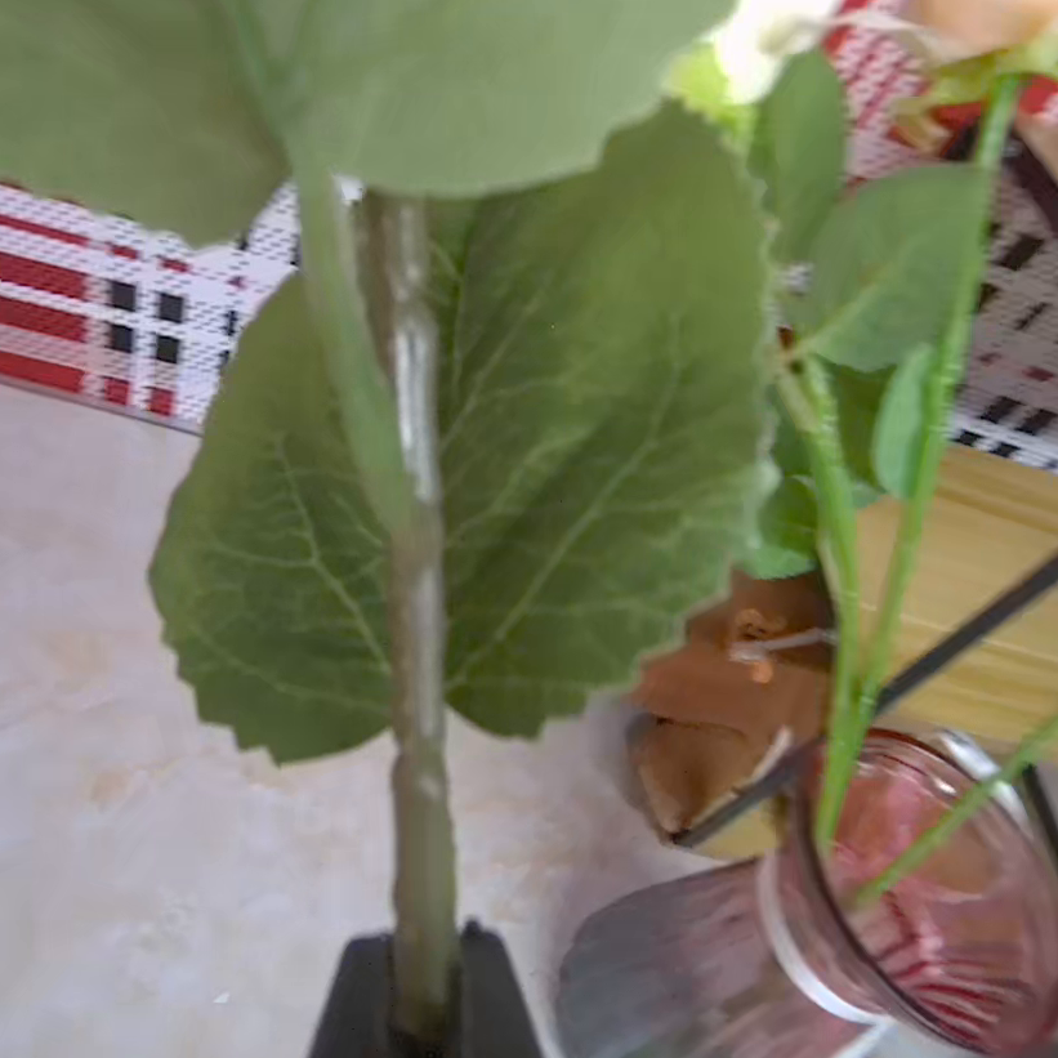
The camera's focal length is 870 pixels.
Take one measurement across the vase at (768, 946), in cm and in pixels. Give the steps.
Actual size ≈ 22.2 cm
Opposite edges: (555, 1015), (1042, 859)
Size in the image = √((1042 - 555)² + (1015 - 859)²) = 511 px
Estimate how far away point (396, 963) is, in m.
0.080
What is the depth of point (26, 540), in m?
0.511
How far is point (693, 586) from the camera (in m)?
0.076
